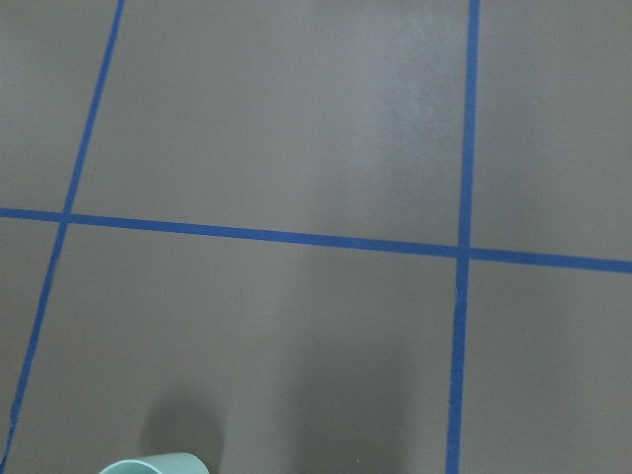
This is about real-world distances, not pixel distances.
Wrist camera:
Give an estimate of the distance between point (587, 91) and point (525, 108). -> 5.6 centimetres
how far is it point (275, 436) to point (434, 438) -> 13.3 centimetres
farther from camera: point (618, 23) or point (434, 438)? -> point (618, 23)
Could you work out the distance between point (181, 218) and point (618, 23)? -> 46.0 centimetres
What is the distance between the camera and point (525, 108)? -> 42.3 centimetres
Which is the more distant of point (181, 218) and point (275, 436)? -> point (181, 218)
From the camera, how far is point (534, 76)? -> 42.9 centimetres
